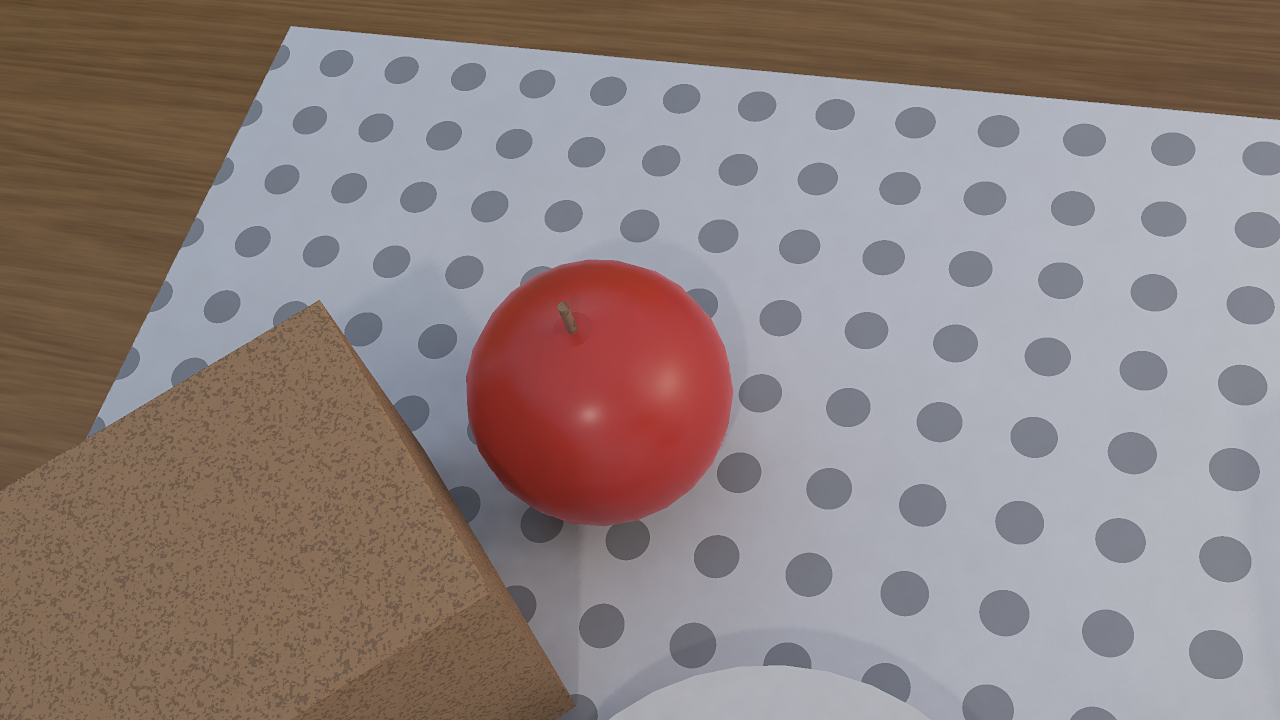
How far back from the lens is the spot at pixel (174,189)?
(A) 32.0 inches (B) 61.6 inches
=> B
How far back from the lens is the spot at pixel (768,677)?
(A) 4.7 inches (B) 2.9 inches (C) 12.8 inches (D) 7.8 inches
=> C
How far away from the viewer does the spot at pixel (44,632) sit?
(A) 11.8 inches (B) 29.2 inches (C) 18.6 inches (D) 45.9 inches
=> A
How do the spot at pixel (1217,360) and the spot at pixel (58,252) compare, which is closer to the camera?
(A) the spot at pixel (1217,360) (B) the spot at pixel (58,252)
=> A
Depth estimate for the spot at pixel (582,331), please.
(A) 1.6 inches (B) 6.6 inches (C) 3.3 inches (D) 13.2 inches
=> D
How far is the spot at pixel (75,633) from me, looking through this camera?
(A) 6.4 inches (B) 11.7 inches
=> B
